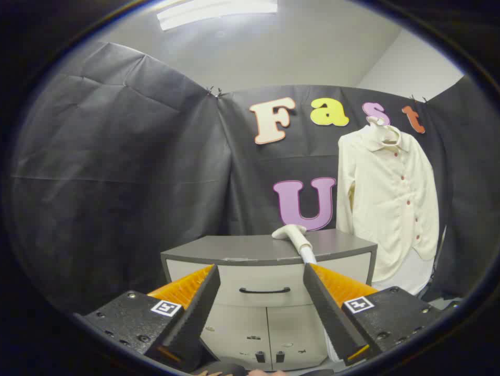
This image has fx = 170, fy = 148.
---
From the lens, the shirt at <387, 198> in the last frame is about 416 mm away.
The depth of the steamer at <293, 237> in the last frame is 364 mm.
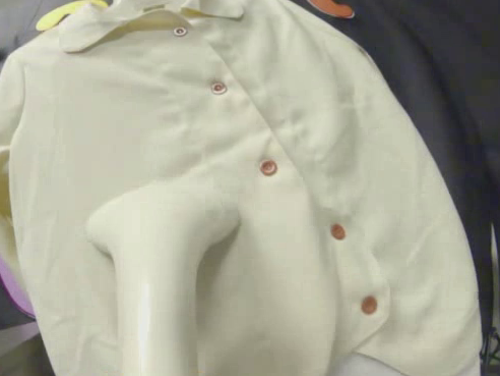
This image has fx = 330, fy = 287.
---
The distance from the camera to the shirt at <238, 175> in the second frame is 276 mm.
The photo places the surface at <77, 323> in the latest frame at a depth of 199 mm.
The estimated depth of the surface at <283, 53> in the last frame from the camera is 353 mm.
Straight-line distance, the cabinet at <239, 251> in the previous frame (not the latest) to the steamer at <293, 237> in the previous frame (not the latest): 134 mm.
